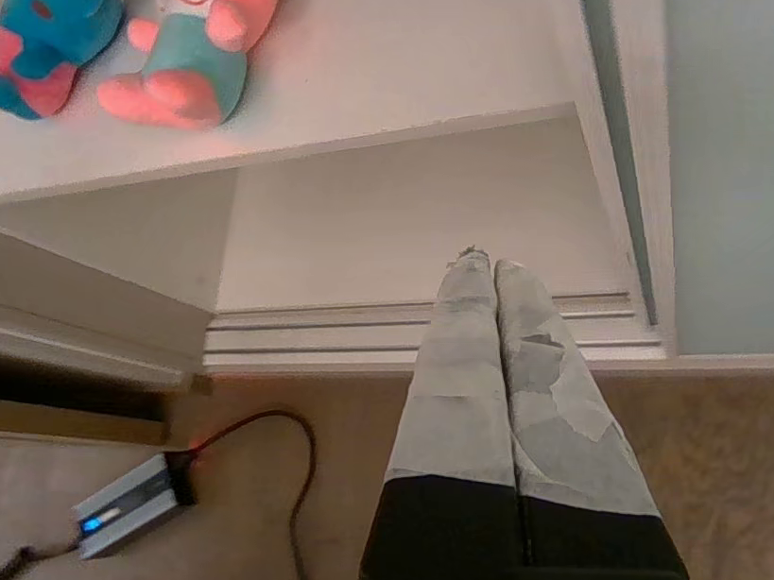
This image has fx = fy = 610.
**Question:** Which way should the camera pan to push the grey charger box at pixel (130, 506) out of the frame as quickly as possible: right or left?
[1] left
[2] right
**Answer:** 2

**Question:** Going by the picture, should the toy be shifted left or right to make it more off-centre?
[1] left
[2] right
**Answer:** 1

